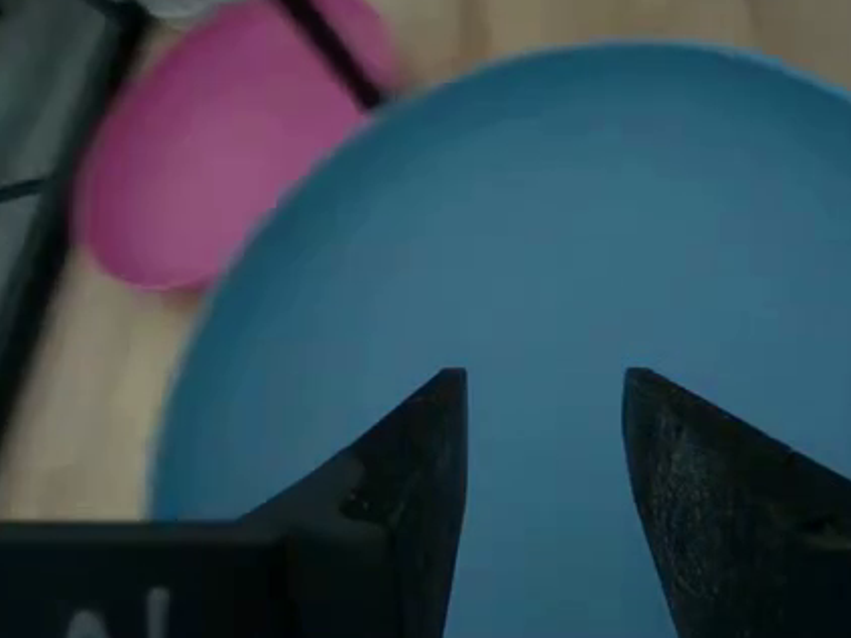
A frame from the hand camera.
Q: how far are the fingertips from the light blue plate at pixel (628, 204)? Answer in a sentence. The light blue plate at pixel (628, 204) is 3.9 inches away.
